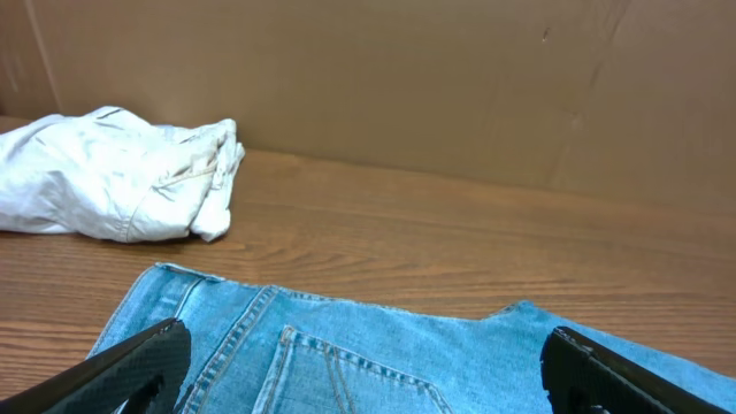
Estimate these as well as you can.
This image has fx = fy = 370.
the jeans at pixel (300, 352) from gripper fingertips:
197 mm
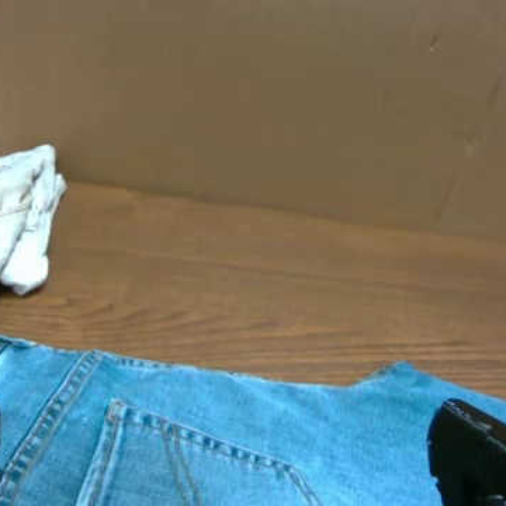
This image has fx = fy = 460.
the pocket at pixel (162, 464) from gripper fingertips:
182 mm
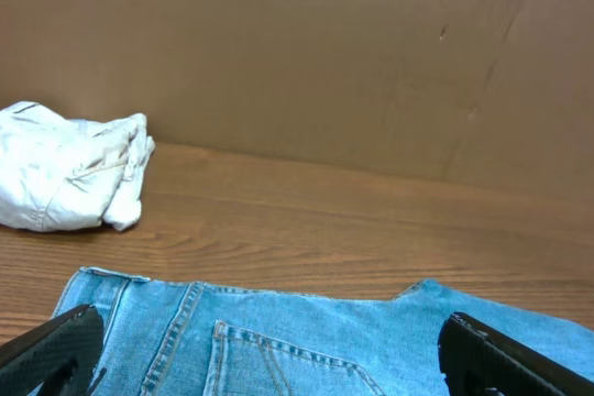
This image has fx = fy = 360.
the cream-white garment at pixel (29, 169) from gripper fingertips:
371 mm
